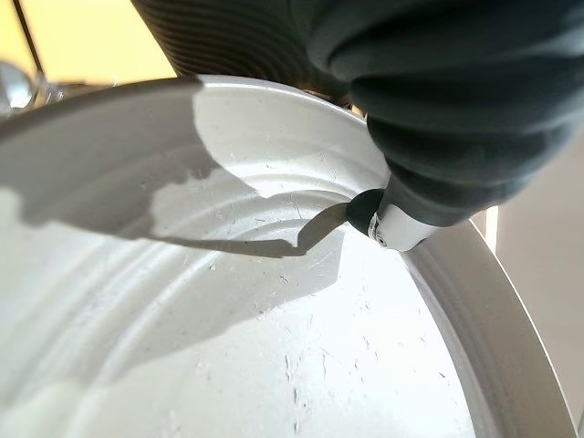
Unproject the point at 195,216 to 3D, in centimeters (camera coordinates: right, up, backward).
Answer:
(-2.8, 0.5, -7.9)

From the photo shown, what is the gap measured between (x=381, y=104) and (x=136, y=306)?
0.069 metres

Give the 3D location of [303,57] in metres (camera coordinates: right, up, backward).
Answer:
(0.002, 0.066, -0.107)

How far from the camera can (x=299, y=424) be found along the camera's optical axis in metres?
0.075

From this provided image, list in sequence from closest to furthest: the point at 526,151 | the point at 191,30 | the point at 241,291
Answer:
the point at 526,151, the point at 241,291, the point at 191,30

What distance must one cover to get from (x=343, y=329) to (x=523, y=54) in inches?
3.11

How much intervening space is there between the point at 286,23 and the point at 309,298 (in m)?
0.095

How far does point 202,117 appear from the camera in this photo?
0.074 metres

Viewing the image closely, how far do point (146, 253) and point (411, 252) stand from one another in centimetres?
11.0

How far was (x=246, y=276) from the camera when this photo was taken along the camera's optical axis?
80mm

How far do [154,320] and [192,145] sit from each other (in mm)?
45

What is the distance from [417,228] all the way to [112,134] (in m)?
0.080

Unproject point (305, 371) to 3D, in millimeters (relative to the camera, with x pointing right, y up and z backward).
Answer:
(2, -37, -78)

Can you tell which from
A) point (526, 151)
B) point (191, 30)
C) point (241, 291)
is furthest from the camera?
point (191, 30)

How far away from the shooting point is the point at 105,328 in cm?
6.1

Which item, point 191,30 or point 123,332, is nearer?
point 123,332

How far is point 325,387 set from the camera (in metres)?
0.079

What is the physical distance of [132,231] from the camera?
0.070 metres

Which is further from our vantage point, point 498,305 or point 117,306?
point 498,305

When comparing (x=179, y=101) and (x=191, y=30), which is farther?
(x=191, y=30)

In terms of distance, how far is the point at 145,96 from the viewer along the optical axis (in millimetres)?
65

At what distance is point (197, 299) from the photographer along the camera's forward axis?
0.071 metres

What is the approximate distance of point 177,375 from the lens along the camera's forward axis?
62 mm
